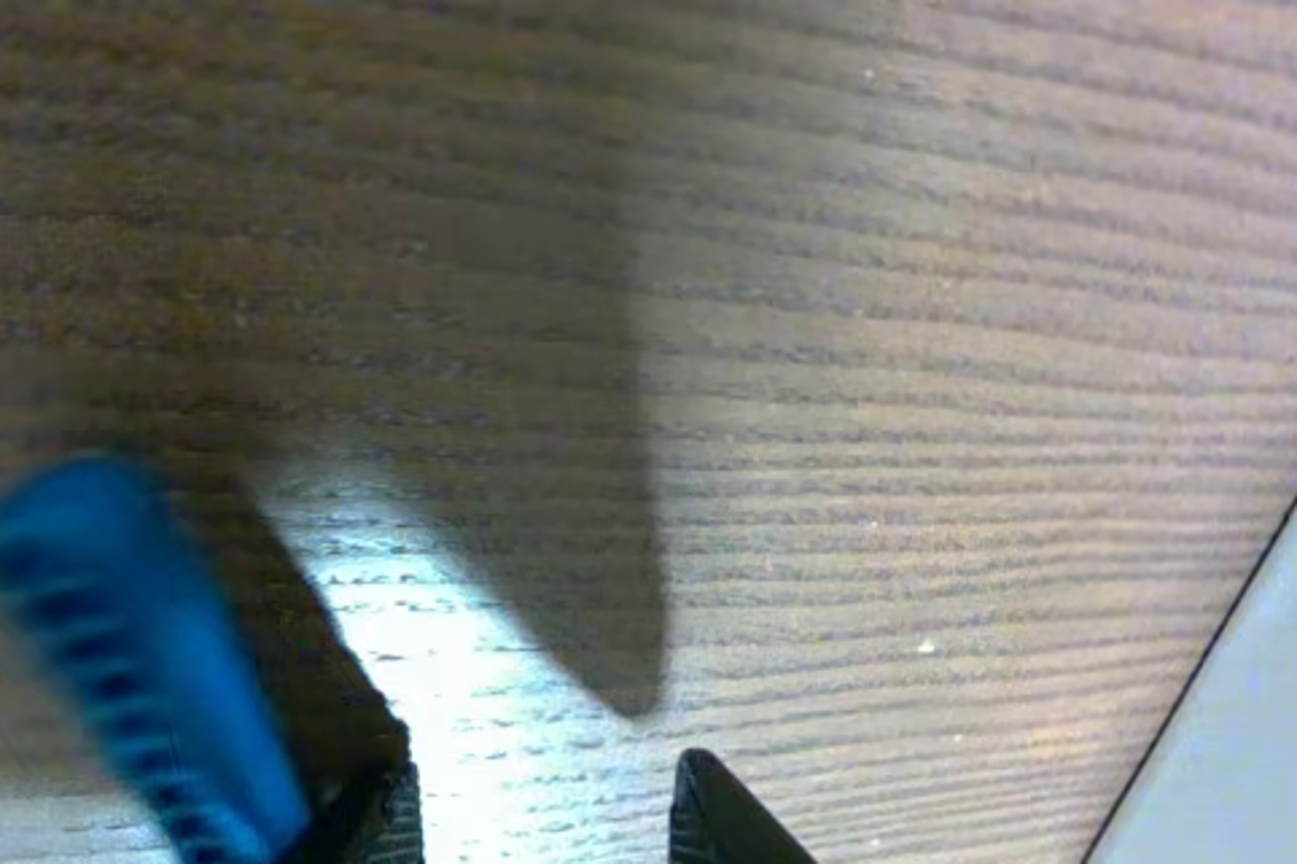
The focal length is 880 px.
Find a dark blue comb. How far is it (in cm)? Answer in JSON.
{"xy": [92, 563], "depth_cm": 7.2}
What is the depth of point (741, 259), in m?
0.08
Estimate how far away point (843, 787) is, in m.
0.12
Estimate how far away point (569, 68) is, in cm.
6.8
